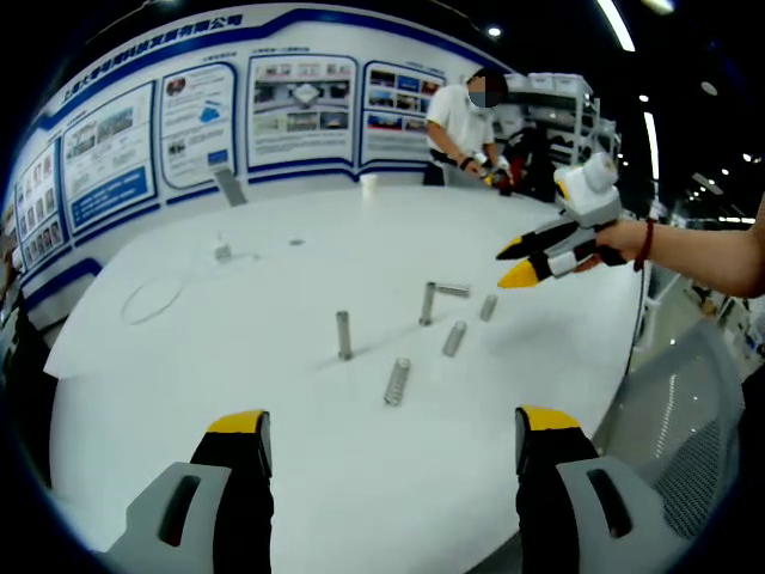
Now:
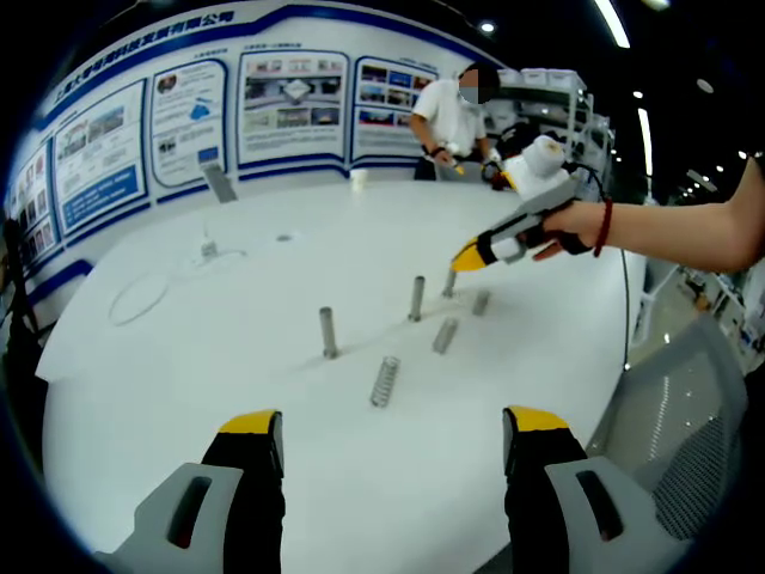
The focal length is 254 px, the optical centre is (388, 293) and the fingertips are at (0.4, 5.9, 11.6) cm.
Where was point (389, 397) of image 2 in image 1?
[401, 397]
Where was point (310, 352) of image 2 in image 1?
[323, 354]
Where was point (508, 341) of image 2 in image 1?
[515, 345]
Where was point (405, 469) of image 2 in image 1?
[416, 466]
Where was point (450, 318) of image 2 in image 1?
[459, 322]
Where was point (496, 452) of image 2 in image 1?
[504, 452]
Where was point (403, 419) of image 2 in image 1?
[415, 419]
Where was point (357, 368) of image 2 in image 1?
[371, 370]
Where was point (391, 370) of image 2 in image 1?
[403, 371]
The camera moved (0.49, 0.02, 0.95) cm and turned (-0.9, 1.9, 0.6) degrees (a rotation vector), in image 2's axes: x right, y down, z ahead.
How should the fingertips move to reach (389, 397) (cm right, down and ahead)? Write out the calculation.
Match in image 1: (401, 397)
Lens distortion: small
Corrected for the turn = (401, 397) rotated by (0.9, -1.9, -0.6) degrees = (394, 392)
Parallax in x = 394 - 389 = 5 px, too small to triangulate
Estimated depth ≈ 21.4 cm
Right of the camera ≈ 0.1 cm
Down from the camera ≈ 9.3 cm
Offset = (right, down, depth) - fingertips = (0.1, 9.3, 21.4) - (0.4, 5.9, 11.6) = (-0.3, 3.4, 9.8) cm
Would the fingertips close on that exact spot? no
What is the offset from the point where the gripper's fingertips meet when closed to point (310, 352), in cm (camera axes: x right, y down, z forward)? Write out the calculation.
Match in image 1: (323, 354)
Lens distortion: small
Corrected for the turn = (323, 354) rotated by (0.9, -1.9, -0.6) degrees = (315, 351)
Parallax in x = 315 - 310 = 5 px, too small to triangulate
Estimated depth ≈ 25.6 cm
Right of the camera ≈ -8.3 cm
Down from the camera ≈ 6.3 cm
Offset = (right, down, depth) - fingertips = (-8.3, 6.3, 25.6) - (0.4, 5.9, 11.6) = (-8.7, 0.4, 14.0) cm
Would the fingertips close on that exact spot? no
